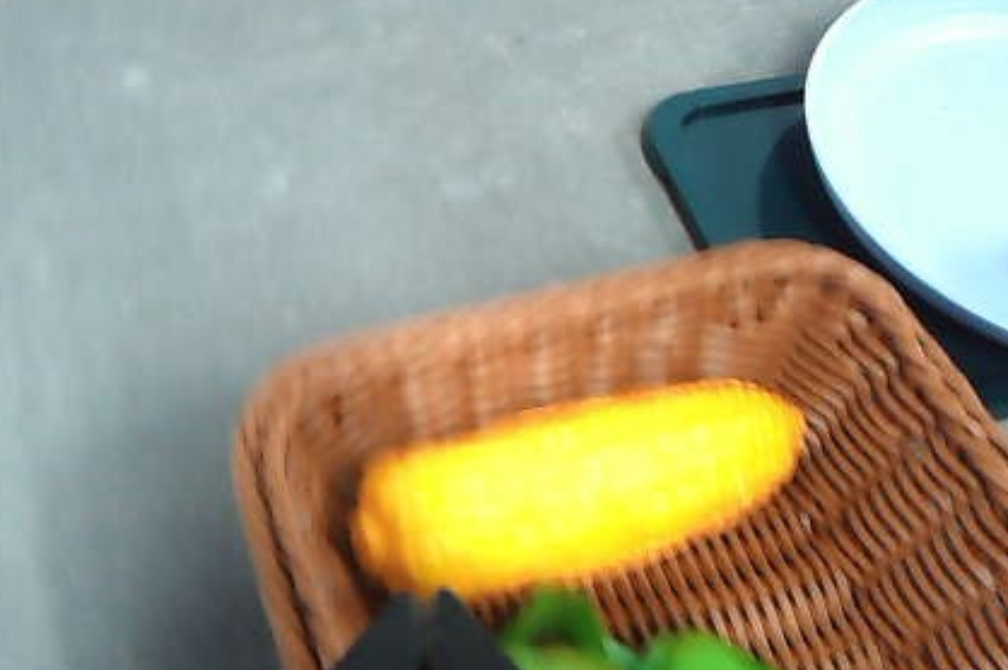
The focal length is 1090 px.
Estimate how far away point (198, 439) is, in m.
0.358
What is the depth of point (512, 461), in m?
0.285
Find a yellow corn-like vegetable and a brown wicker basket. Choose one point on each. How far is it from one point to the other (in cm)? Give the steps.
Yellow corn-like vegetable: at (577, 490), depth ≈ 28.5 cm
Brown wicker basket: at (919, 579), depth ≈ 30.7 cm
Difference across the image ≈ 10.2 cm
Depth difference = 30.7 − 28.5 = 2.2 cm
Total distance = √(difference across the image² + depth difference²) = √(10.2² + 2.2²) = 10.4 cm
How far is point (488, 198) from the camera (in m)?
0.425
